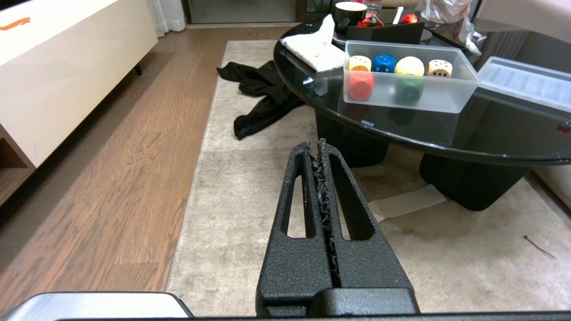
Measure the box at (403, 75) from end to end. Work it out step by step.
Physical size ≈ 24.7 cm
Edge pixels: (343, 71), (479, 82)
Size in the image = √((479 - 343)² + (82 - 71)²) = 136 px
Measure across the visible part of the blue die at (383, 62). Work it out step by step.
Physical size ≈ 4.7 cm
Edge pixels: (373, 62), (395, 64)
Size in the image = √((395 - 373)² + (64 - 62)²) = 22 px
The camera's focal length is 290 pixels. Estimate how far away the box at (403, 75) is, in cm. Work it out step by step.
Distance from the camera = focal length · physical size / size in the image = 290 · 24.7 / 136 = 52.7 cm
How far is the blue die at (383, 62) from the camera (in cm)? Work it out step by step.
Distance from the camera = focal length · physical size / size in the image = 290 · 4.7 / 22 = 62.0 cm
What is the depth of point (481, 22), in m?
1.055
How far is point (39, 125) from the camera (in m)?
0.921
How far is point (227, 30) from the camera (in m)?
2.207
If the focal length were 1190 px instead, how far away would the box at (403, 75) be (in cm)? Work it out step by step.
Distance from the camera = focal length · physical size / size in the image = 1190 · 24.7 / 136 = 216.1 cm
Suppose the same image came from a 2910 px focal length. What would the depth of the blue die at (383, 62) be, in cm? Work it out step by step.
Distance from the camera = focal length · physical size / size in the image = 2910 · 4.7 / 22 = 621.7 cm
